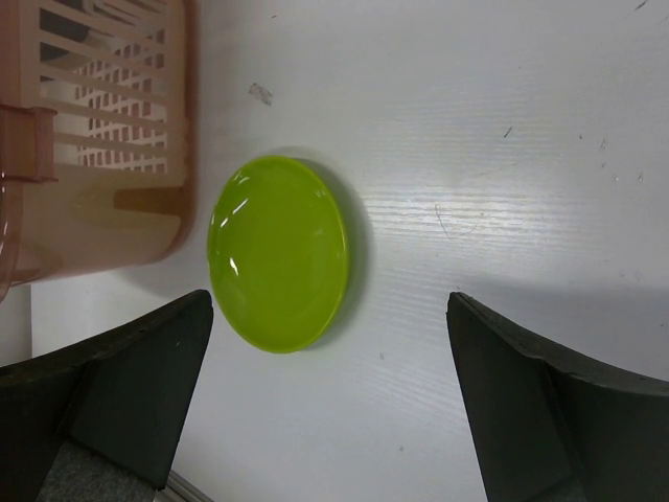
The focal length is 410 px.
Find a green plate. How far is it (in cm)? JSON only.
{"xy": [277, 251], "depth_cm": 32.1}
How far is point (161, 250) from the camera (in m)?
0.387
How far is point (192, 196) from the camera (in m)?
0.389
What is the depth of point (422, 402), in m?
0.260
